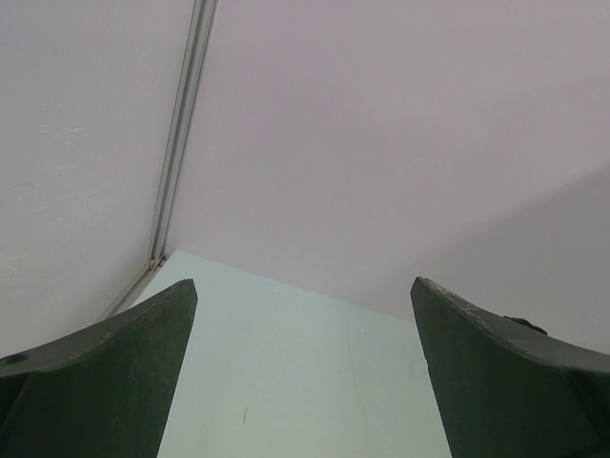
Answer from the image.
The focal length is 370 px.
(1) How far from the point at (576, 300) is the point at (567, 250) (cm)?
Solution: 14.8 cm
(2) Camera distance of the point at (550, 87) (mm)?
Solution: 708 mm
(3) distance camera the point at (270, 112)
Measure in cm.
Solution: 74.2 cm
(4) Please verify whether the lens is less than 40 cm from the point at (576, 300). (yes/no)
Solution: no
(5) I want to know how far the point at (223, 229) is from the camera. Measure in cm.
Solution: 85.0 cm
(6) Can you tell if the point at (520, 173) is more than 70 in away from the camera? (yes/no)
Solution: no
